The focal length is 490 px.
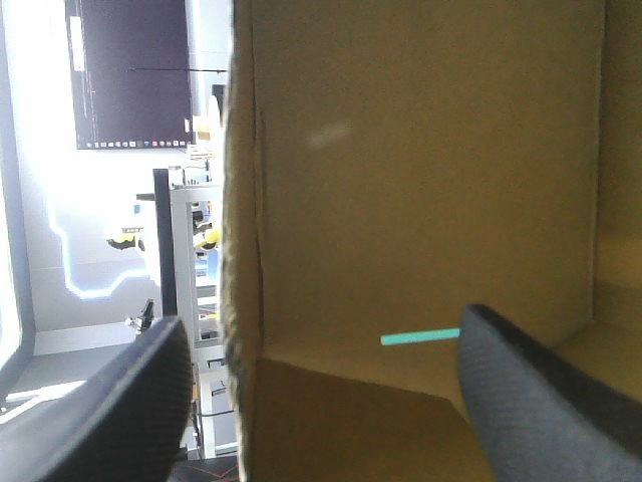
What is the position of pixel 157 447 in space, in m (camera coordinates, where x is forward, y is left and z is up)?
(0.099, 0.031, -0.046)

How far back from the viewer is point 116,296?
212.34 inches

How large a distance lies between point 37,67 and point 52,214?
4.723 ft

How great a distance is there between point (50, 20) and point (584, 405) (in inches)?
226.36

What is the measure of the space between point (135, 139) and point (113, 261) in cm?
132.6

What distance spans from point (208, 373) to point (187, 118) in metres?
3.898

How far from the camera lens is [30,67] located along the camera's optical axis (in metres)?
4.837

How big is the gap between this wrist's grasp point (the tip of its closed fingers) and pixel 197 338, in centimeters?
183.9

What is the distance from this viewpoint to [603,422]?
0.070m

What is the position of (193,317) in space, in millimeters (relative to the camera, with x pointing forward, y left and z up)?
(1811, 451, -370)

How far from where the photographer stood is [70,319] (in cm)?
530.3

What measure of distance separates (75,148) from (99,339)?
2050 millimetres

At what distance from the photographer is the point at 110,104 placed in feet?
16.654

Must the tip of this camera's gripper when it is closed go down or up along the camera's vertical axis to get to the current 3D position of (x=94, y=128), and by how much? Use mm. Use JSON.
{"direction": "up", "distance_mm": 927}

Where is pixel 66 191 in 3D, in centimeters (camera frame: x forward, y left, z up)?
(509.6, 254.9, 25.6)

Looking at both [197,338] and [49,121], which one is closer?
[197,338]

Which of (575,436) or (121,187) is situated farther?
(121,187)

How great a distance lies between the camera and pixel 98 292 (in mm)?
5339

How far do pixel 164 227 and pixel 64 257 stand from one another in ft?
13.303

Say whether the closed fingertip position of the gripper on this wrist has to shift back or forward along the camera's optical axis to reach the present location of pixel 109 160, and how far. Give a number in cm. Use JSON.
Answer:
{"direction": "forward", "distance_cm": 505.6}

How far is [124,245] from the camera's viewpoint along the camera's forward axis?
3691 millimetres

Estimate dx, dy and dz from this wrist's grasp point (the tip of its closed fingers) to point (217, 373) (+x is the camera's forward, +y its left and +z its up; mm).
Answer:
(1817, 390, -578)

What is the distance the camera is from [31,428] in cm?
7.4

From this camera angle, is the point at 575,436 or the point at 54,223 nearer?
the point at 575,436

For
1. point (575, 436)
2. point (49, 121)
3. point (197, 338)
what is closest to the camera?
point (575, 436)

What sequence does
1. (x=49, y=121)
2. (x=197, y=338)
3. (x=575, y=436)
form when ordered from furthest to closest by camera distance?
1. (x=49, y=121)
2. (x=197, y=338)
3. (x=575, y=436)

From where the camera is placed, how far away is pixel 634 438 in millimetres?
65
